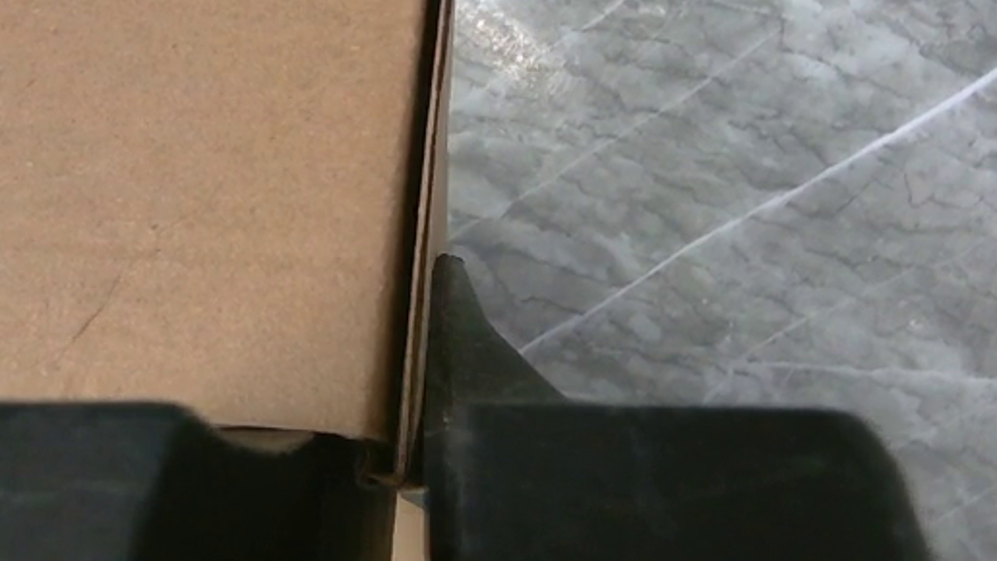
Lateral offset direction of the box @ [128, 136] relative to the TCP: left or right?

left

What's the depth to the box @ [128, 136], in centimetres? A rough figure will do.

8

